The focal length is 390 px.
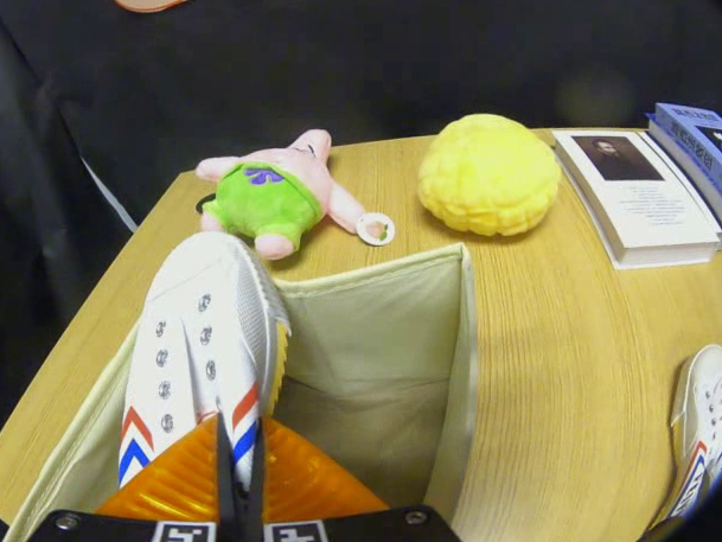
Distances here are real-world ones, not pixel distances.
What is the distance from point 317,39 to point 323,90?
122 mm

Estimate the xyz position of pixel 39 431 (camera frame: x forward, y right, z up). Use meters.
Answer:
(0.299, -0.349, -0.227)

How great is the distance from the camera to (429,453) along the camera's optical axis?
268 mm

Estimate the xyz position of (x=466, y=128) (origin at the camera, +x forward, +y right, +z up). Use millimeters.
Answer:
(427, 136, 187)

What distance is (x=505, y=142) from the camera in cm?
38.5

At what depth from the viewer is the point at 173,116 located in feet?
2.446

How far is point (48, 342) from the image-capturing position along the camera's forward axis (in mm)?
724

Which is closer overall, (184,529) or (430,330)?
(184,529)

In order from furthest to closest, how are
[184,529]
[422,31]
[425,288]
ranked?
[422,31] → [425,288] → [184,529]

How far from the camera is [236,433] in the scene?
4.66 inches

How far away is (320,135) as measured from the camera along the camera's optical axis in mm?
579

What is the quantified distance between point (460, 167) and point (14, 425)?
2.064 ft

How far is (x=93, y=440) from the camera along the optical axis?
163 mm

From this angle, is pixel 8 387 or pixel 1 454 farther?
pixel 8 387

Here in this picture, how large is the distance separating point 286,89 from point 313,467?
773 millimetres

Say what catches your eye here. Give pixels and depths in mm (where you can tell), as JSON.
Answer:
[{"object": "yellow plush ball", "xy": [489, 173], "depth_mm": 371}, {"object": "wooden table", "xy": [576, 407]}, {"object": "open cream fabric storage box", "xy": [422, 338], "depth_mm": 255}, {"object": "white canvas shoe", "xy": [197, 344]}]

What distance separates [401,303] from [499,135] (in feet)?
0.942

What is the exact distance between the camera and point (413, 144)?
64.0cm
